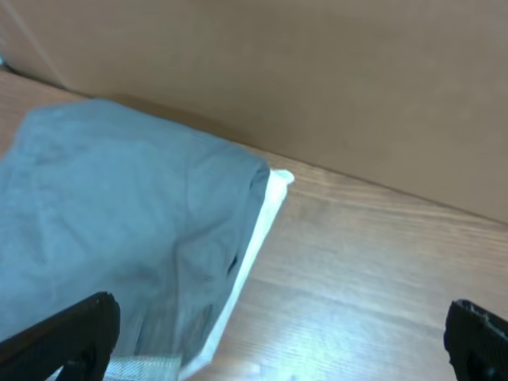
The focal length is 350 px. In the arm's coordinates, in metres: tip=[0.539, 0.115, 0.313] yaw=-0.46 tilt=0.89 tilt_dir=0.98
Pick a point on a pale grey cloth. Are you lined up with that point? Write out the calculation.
Pale grey cloth: at (111, 209)
Spot straight below the gripper: (236, 337)
Offset right in the image ≈ -0.124 m
Offset up in the image ≈ 0.105 m
Image right, in the arm's axes = (cos(yaw), sin(yaw)) = (cos(-0.46), sin(-0.46)) = (0.896, -0.444)
Image up, in the arm's axes = (-sin(yaw), cos(yaw)) = (0.444, 0.896)
Move = offset right × image right + offset up × image up = -0.124 × (0.896, -0.444) + 0.105 × (0.444, 0.896) = (-0.064, 0.149) m
New position = tip + move = (0.539, 0.115) + (-0.064, 0.149) = (0.475, 0.264) m
Length of the move = √((-0.064)² + 0.149²) = 0.162 m
Lined up (within 0.02 m)? 0.162 ≥ 0.02, so no
